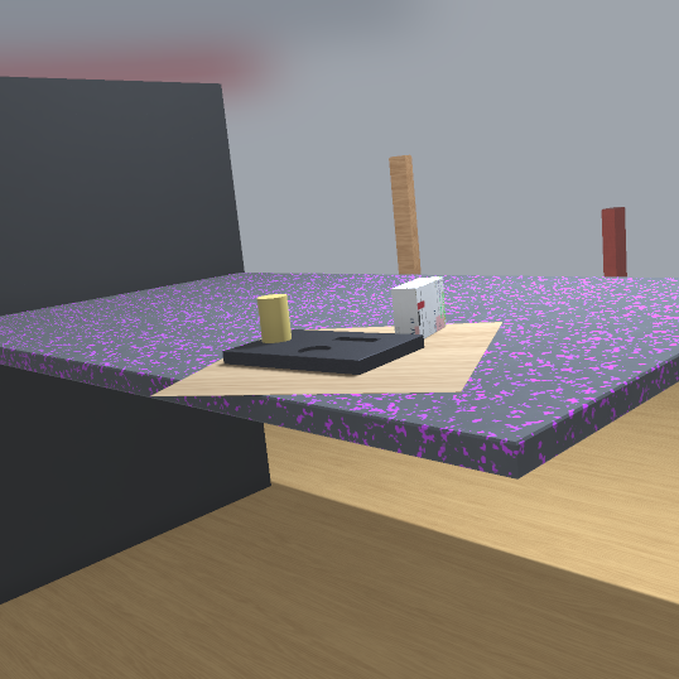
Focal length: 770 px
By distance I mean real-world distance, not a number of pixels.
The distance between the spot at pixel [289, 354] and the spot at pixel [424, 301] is 196 millimeters.
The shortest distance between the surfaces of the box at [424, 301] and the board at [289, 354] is 23 millimeters.
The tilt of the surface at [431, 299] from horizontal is 90 deg.
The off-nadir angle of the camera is 79 deg.
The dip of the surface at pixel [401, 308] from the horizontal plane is 90 deg.
